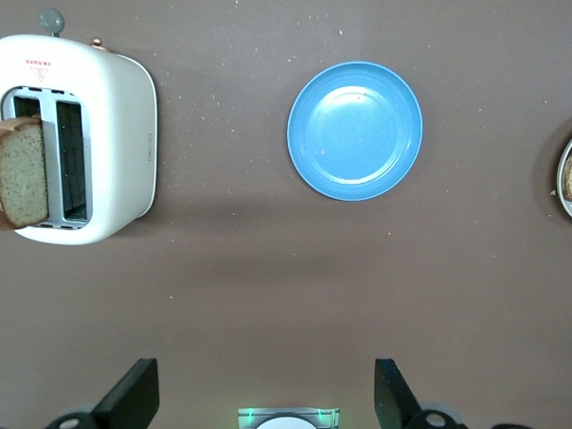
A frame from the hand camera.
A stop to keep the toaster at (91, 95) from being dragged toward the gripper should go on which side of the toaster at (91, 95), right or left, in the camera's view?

right

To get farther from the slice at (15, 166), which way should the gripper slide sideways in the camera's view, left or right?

right

